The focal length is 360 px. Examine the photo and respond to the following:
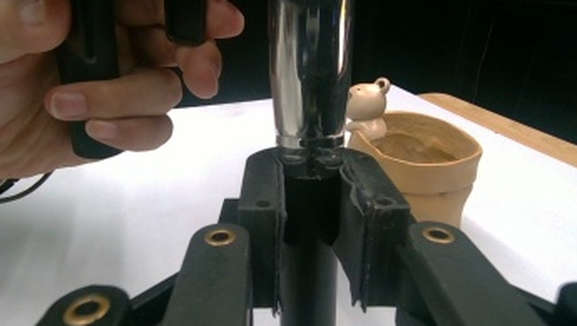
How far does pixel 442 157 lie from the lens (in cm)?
23.8

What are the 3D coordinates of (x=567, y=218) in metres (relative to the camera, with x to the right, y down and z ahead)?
(0.211, 0.042, 0.280)

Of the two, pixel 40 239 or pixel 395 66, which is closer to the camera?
pixel 40 239

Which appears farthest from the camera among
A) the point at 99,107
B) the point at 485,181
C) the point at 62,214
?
the point at 485,181

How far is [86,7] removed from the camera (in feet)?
0.410

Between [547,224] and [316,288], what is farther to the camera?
[547,224]

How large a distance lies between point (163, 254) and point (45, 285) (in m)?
0.067

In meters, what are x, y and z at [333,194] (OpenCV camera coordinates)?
(0.010, 0.007, 0.084)

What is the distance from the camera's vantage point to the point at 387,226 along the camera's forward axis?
0.068 m

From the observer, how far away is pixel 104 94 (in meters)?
0.151

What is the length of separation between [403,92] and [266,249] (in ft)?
1.727

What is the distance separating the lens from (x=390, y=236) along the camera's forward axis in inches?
2.72

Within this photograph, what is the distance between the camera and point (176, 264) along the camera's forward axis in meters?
0.226

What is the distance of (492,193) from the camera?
1.011 feet

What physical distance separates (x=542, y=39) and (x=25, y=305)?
150.0cm

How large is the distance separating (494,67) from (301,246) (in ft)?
4.846

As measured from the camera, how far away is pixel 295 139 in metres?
0.080
